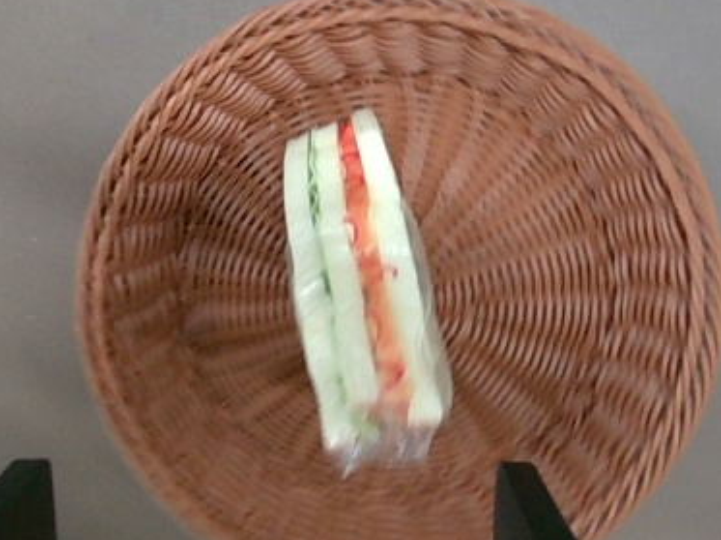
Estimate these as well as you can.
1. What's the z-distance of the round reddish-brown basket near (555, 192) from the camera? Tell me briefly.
Roughly 36.4 centimetres from the viewpoint.
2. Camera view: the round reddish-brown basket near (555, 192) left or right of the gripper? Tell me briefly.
Looks like right.
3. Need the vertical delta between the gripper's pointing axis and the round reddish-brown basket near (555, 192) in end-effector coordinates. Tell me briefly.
Moving 3.8 centimetres up aligns it.
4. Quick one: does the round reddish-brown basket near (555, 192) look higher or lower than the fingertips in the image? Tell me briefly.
In the image, the round reddish-brown basket near (555, 192) appears higher than the fingertips.
